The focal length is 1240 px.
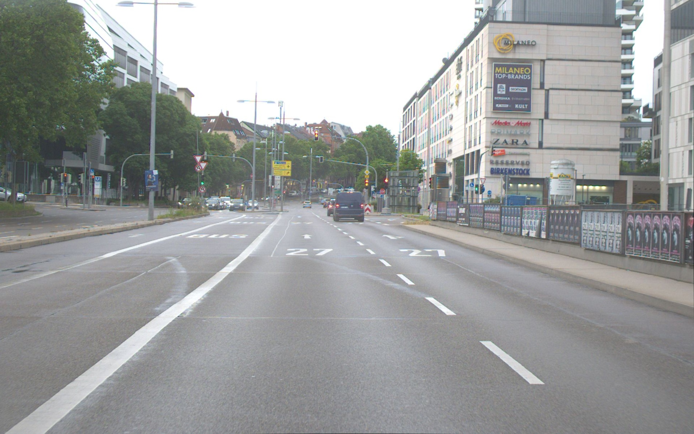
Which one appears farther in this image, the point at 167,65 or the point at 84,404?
the point at 167,65

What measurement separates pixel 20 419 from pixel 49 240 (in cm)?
3109

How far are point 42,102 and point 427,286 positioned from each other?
200 feet

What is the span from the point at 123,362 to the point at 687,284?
12752 mm

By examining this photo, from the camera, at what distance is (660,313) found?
1749cm

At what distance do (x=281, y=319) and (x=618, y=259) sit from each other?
12.8 metres

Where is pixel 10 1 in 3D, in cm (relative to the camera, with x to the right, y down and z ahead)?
(-2085, -1307, 7721)

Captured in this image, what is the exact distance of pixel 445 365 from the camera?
11461 mm

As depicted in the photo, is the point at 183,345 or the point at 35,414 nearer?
the point at 35,414

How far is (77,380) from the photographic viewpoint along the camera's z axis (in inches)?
408

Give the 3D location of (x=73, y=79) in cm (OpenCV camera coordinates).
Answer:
(-1736, -847, 7933)

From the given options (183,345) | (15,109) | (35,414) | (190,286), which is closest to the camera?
(35,414)

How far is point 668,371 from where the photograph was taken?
11298mm

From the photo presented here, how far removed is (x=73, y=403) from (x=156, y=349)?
3389 millimetres

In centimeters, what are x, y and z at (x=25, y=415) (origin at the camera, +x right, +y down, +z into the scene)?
(-226, 142, 875)

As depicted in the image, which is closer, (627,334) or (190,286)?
(627,334)

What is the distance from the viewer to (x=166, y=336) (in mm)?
13686

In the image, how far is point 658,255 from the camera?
23534 mm

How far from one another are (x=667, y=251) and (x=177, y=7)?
171ft

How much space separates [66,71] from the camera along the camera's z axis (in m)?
79.7

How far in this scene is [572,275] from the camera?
24450 millimetres

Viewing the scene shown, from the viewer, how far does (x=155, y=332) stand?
14153 millimetres

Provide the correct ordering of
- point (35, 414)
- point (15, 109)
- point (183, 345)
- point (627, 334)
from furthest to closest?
point (15, 109)
point (627, 334)
point (183, 345)
point (35, 414)
